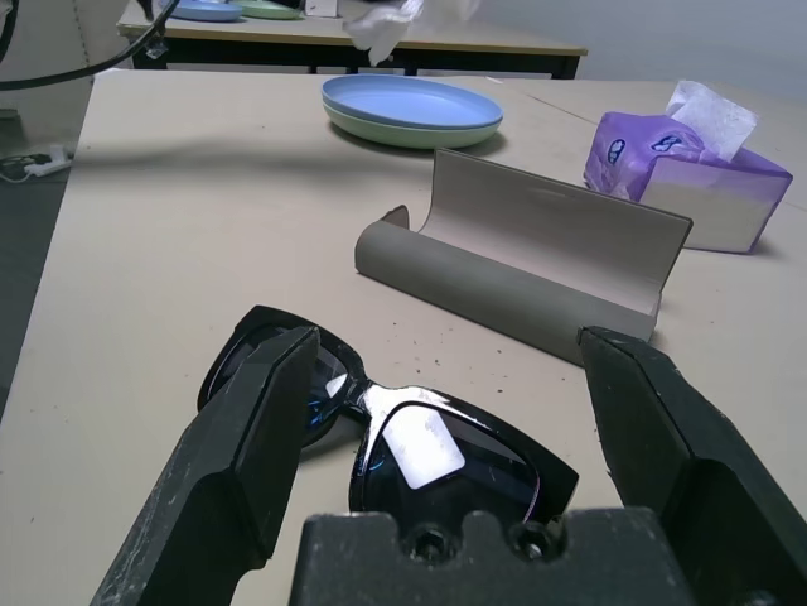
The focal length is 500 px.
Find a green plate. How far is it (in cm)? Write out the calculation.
Position in the image: (406, 133)
Opposite edges: (333, 122), (487, 138)
Span in pixels = √((487 - 333)² + (138 - 122)²) = 155 px
Actual span ≈ 15.0 cm
Distance from the camera = focal length · actual span / span in pixels = 500 · 15.0 / 155 = 48.4 cm
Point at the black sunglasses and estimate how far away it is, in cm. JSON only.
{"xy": [416, 437], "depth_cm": 15.9}
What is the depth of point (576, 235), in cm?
29.3
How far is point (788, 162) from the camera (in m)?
0.60
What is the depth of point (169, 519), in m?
0.07
